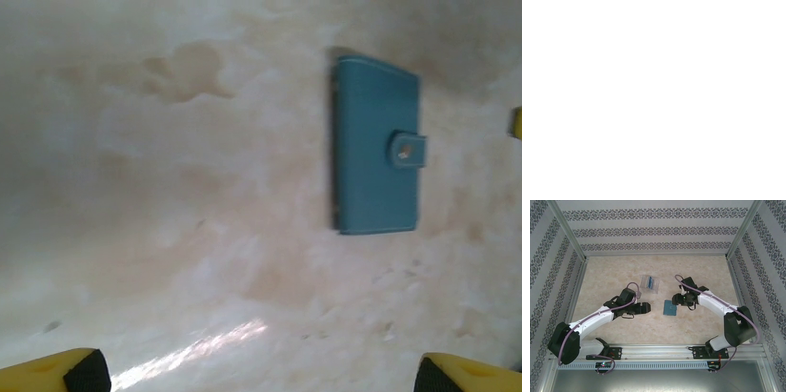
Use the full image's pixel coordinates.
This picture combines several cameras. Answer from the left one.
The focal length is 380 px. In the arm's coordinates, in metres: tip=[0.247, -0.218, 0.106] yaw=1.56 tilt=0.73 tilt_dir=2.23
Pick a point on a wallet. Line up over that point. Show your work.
Wallet: at (377, 157)
Going straight down, the gripper lands at: (143, 301)
Offset right in the image ≈ 0.139 m
Offset up in the image ≈ 0.077 m
Image right, in the arm's axes = (cos(yaw), sin(yaw)) = (cos(1.56), sin(1.56)) = (0.011, 1.000)
Image up, in the arm's axes = (-sin(yaw), cos(yaw)) = (-1.000, 0.011)
Move = offset right × image right + offset up × image up = 0.139 × (0.011, 1.000) + 0.077 × (-1.000, 0.011) = (-0.075, 0.140) m
Target = tip + move = (0.247, -0.218) + (-0.075, 0.140) = (0.172, -0.078) m
Length of the move = √((-0.075)² + 0.140²) = 0.159 m
Lined up already (within 0.02 m)? 0.159 ≥ 0.02, so no
